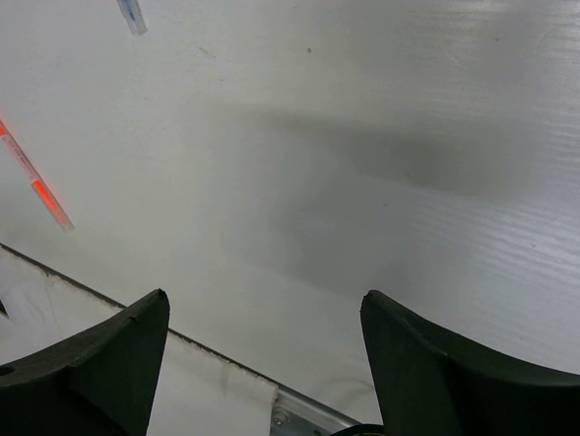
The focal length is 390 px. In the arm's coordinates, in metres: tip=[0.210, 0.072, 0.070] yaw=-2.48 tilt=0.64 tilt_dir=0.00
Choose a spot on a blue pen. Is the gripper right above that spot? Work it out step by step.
Blue pen: at (134, 15)
Where the gripper would land: (345, 218)
Offset right in the image: about -0.137 m
Offset up in the image: about 0.102 m
Image right, in the arm's axes = (cos(yaw), sin(yaw)) = (cos(-2.48), sin(-2.48)) = (-0.789, -0.614)
Image up, in the arm's axes = (-sin(yaw), cos(yaw)) = (0.614, -0.789)
Move = offset right * image right + offset up * image up = -0.137 * (-0.789, -0.614) + 0.102 * (0.614, -0.789) = (0.171, 0.004) m
Goal = tip + move = (0.210, 0.072) + (0.171, 0.004) = (0.381, 0.076) m
Distance to move = sqrt(0.171^2 + 0.004^2) = 0.171 m
Lined up (within 0.02 m)? 0.171 >= 0.02, so no
